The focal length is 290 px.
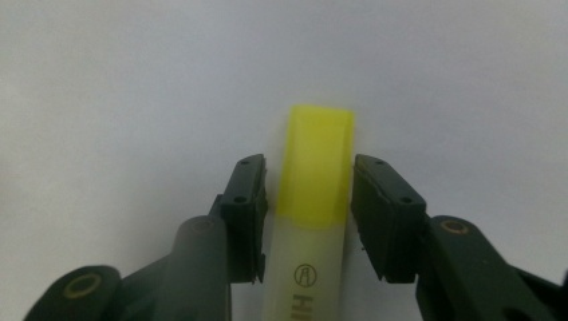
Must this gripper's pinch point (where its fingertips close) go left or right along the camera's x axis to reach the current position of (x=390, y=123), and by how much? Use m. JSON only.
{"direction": "right", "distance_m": 0.033}

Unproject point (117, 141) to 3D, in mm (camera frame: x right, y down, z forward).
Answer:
(-65, -8, 113)

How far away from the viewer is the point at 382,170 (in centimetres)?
8.2

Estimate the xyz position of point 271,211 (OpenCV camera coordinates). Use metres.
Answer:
(-0.004, 0.016, 0.094)

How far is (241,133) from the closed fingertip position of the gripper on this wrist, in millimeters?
31

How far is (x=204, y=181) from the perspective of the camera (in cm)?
11.1

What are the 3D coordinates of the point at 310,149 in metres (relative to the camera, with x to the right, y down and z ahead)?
(0.009, -0.004, 0.099)

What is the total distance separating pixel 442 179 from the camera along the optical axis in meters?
0.109

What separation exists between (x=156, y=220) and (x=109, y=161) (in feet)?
0.098

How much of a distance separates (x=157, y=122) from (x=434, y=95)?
0.358 ft

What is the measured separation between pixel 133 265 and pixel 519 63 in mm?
169

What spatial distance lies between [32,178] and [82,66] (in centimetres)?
4.8

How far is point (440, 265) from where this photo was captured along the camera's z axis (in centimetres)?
5.9

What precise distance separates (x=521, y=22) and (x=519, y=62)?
0.056ft

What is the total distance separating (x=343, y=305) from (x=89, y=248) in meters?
0.097

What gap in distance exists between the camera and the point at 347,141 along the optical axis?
0.100 m

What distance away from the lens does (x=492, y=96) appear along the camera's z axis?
113mm

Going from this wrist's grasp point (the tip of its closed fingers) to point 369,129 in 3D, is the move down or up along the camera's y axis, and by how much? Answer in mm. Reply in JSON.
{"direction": "up", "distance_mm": 21}

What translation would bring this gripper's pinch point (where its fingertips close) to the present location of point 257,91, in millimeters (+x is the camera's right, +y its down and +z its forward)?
(-19, -36, 2)

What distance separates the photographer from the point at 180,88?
0.115 meters

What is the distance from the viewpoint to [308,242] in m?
0.095

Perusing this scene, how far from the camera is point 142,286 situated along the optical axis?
2.37 inches
